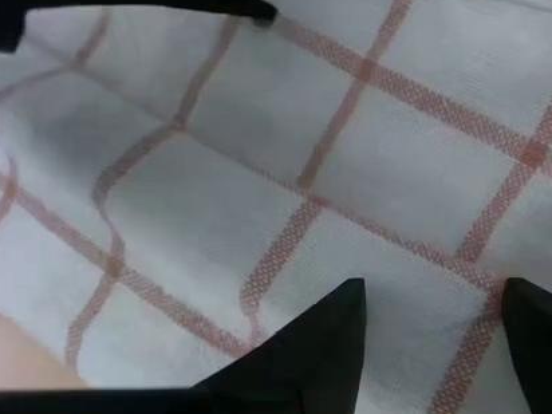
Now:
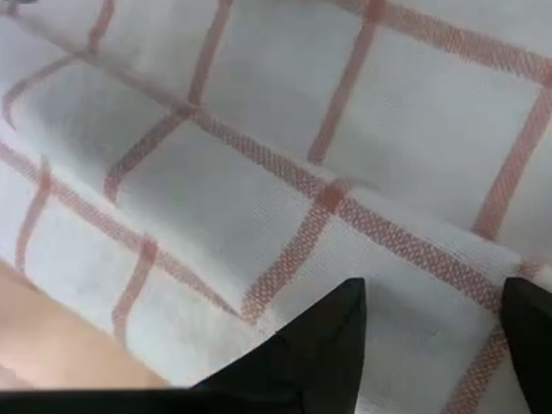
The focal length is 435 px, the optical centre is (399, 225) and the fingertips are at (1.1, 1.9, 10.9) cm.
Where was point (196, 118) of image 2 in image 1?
[186, 133]
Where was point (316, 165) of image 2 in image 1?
[300, 187]
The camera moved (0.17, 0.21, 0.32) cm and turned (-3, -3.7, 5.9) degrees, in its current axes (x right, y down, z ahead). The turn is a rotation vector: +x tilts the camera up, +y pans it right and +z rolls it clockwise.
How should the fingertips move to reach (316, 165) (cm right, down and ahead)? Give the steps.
In image 1: (300, 187)
Lens distortion: small
Corrected for the turn = (300, 187) rotated by (3, 3.7, -5.9) degrees = (324, 173)
Disparity in x = 324 - 316 = 8 px, too small to triangulate
Depth by eye: about 13.1 cm
Right of the camera = (x - centre x) * depth / focal length = (316 - 399) * 13.1 / 435 = -2.5 cm
Down from the camera = (y - centre y) * depth / focal length = (165 - 225) * 13.1 / 435 = -1.8 cm
From the fingertips = (right, down, depth) - fingertips = (-2.5, -1.8, 13.1) - (1.1, 1.9, 10.9) = (-3.6, -3.7, 2.2) cm
Would closing now pinch that exact spot? no
